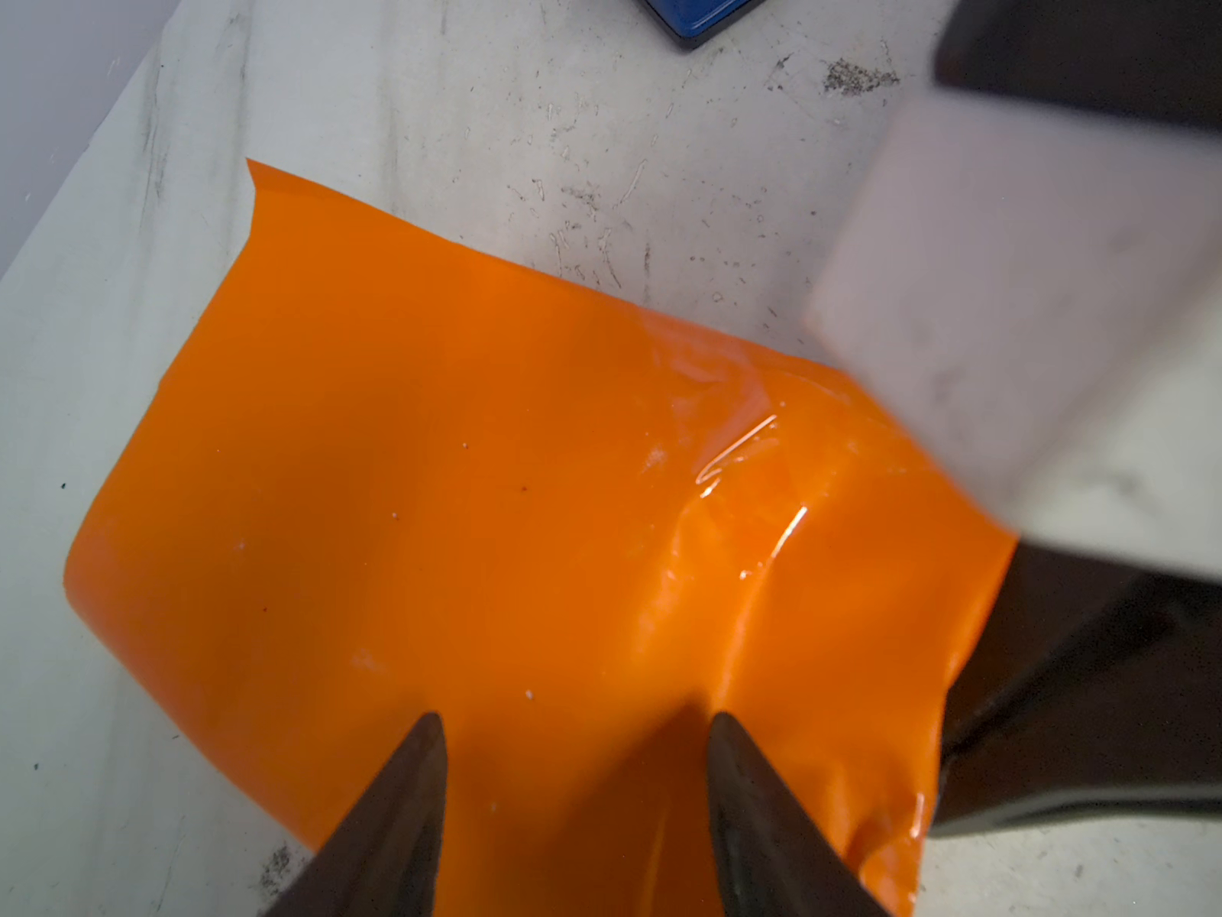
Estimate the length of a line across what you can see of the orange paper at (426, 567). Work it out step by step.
True size: about 20.0 cm
Opposite edges: (121, 458), (937, 750)
Size in the image = sqrt((937 - 121)^2 + (750 - 458)^2) = 867 px
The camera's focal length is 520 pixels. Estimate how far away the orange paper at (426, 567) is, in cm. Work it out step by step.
Depth = focal length * true size / size in the image = 520 * 20.0 / 867 = 12.0 cm
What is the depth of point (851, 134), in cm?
20.0
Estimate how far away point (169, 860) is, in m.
0.19
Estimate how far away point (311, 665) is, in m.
0.11
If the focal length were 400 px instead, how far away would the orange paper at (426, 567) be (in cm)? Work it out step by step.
Depth = focal length * true size / size in the image = 400 * 20.0 / 867 = 9.2 cm
